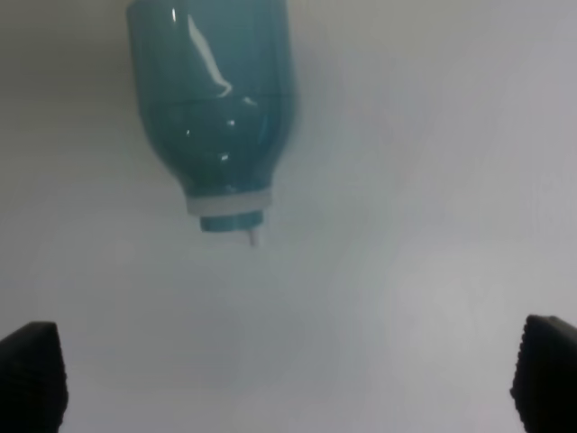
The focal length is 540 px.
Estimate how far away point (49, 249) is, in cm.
27.5
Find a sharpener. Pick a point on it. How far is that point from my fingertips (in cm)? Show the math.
Where the fingertips would meet: pixel (307, 359), depth ≈ 12.0 cm
Sharpener: pixel (217, 100), depth ≈ 18.9 cm
Ahead = object depth − fingertip depth = 18.9 − 12.0 = 6.9 cm
Right of the fingertips ≈ -2.8 cm
Down from the fingertips ≈ -7.2 cm
Distance = √(ahead² + right² + down²) = √(6.9² + (-2.8)² + (-7.2)²) = 10.4 cm
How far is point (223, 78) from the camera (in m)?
0.187
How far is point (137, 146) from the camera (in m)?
0.269
